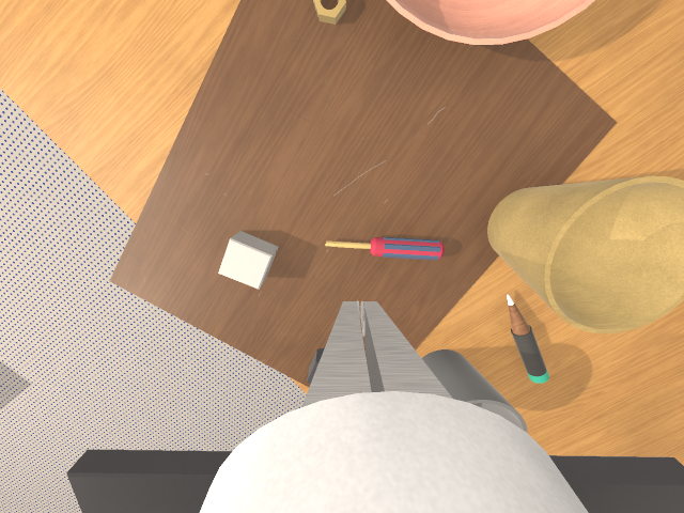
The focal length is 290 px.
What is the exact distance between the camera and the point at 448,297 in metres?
0.265

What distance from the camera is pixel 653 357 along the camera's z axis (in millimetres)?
289

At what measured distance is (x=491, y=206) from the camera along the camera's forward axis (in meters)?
0.240

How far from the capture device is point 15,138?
2.910 feet

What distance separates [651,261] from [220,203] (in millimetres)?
300

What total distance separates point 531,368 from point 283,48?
34.0 centimetres

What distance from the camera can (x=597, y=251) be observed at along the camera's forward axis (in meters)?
0.211

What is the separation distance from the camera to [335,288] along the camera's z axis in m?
0.262

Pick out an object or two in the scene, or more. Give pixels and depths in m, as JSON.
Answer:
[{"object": "nut", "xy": [330, 14], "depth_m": 0.190}, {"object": "cup", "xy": [600, 251], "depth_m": 0.210}, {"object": "screwdriver", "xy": [398, 247], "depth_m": 0.233}, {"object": "marker", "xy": [527, 345], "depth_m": 0.264}, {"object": "block", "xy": [248, 260], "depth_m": 0.225}]

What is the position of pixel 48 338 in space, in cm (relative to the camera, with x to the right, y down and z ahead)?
(-111.3, 31.0, 110.6)

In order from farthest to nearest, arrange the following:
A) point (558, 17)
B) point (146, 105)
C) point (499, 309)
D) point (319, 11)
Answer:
point (499, 309) → point (146, 105) → point (319, 11) → point (558, 17)

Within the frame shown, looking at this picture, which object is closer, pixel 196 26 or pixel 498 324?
pixel 196 26

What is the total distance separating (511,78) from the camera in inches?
8.31

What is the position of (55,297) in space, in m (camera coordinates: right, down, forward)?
(-1.037, 0.149, 1.053)

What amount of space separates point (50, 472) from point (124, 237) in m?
1.249

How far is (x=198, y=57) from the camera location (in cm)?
20.7

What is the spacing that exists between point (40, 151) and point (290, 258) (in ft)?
3.754

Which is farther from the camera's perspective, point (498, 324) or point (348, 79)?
point (498, 324)
